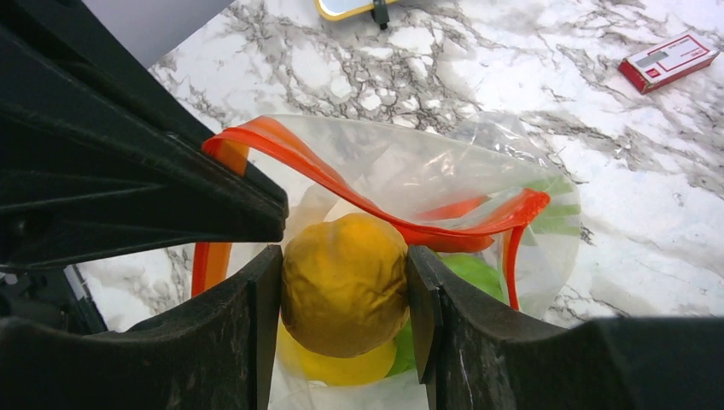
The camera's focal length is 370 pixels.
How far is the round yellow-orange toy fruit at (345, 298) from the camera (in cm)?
13.3
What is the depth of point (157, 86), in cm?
9.9
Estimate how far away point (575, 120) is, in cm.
35.4
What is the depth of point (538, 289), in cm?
29.8
